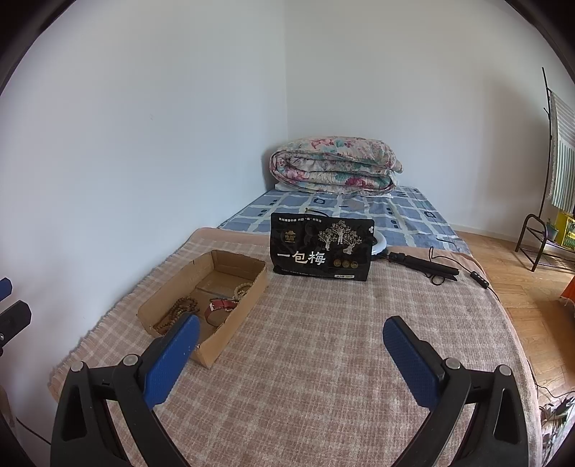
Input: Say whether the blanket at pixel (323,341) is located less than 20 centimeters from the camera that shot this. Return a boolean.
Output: false
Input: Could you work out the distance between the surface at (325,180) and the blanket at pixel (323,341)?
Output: 99.9 centimeters
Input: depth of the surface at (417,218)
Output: 91.4 centimeters
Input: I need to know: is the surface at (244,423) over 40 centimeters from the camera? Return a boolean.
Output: false
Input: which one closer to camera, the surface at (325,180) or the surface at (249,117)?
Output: the surface at (249,117)
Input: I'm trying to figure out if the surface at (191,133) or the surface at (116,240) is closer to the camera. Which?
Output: the surface at (116,240)
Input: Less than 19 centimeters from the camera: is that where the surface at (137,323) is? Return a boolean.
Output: false
